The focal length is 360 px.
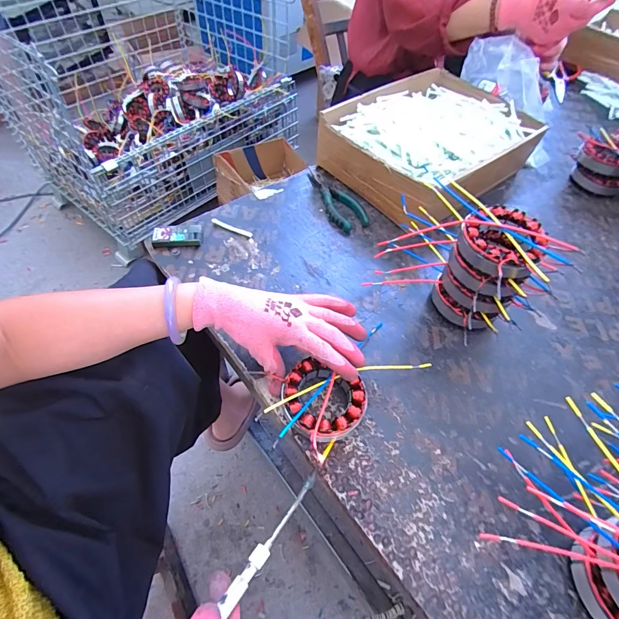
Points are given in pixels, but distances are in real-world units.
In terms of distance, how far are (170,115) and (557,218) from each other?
1.080 metres

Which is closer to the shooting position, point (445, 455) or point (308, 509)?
point (445, 455)

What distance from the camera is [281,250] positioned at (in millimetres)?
526

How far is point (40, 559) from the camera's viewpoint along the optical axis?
32.2 cm

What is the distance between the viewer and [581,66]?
910mm

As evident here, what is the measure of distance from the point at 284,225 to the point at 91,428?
0.365m

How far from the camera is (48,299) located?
329 millimetres

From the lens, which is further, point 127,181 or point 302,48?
point 302,48

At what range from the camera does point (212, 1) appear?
1289mm

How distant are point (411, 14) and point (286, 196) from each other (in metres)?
0.478

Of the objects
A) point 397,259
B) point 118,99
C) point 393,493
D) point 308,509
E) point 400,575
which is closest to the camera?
point 400,575

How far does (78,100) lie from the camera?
1360 mm

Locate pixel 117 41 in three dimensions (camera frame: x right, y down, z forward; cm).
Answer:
(-74.5, -103.7, 137.2)

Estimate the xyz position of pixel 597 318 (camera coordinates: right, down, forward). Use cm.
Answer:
(39.0, 1.3, 49.7)

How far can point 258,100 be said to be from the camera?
121.7 centimetres

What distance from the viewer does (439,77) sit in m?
0.688

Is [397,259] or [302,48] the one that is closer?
[397,259]

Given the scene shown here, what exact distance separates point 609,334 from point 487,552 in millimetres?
337

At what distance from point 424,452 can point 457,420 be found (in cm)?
5.5

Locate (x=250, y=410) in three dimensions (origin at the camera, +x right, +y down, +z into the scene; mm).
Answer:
(-124, 212, 749)

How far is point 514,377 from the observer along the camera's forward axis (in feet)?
1.418

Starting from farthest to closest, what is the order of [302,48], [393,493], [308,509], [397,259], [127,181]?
1. [302,48]
2. [127,181]
3. [308,509]
4. [397,259]
5. [393,493]

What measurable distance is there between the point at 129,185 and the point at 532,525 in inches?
45.54
